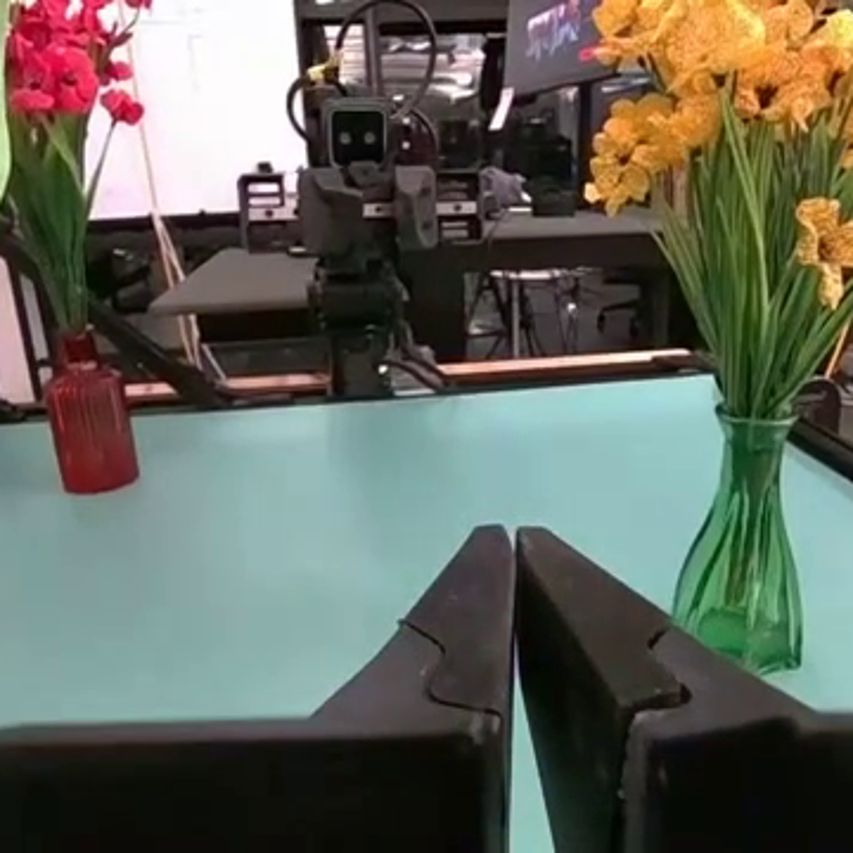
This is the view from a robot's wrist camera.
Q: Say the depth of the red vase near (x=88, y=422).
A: 22.7 inches
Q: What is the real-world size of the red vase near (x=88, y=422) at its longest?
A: 4.7 inches
